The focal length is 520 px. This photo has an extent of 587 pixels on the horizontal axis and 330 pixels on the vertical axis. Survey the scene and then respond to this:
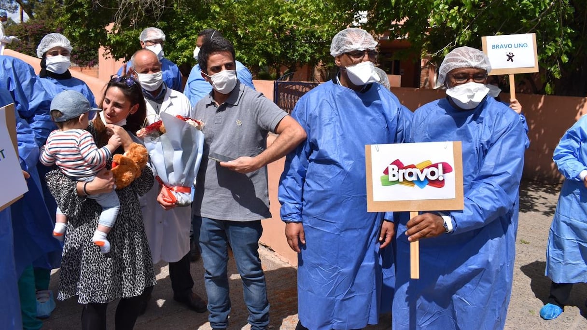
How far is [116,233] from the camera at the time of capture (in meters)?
2.78

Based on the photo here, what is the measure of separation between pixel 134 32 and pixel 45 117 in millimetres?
8211

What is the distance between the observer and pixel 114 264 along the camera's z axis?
2.79m

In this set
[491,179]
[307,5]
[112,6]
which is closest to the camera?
[491,179]

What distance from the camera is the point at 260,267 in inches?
126

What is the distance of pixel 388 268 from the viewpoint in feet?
10.1

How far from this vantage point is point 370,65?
9.25 ft

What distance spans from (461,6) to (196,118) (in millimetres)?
4630

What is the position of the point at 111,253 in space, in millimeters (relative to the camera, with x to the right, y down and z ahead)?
(-977, 475, 2766)

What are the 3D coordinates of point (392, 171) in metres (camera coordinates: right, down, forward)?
(0.48, 0.03, 2.52)

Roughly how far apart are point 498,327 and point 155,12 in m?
10.2

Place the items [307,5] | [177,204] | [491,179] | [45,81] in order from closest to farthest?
[491,179], [177,204], [45,81], [307,5]

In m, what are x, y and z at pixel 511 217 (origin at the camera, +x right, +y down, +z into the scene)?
(1.13, 0.27, 2.68)

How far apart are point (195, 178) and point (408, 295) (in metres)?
1.39

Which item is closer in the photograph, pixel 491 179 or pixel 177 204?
pixel 491 179

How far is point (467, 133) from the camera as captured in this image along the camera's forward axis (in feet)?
8.66

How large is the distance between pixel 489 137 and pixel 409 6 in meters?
4.24

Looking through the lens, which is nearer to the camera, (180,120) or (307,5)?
(180,120)

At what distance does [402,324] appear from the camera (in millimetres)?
2883

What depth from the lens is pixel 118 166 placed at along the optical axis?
9.03 ft

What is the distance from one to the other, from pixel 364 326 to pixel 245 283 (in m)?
0.78

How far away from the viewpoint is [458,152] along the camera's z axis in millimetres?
2449

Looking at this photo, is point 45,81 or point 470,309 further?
point 45,81
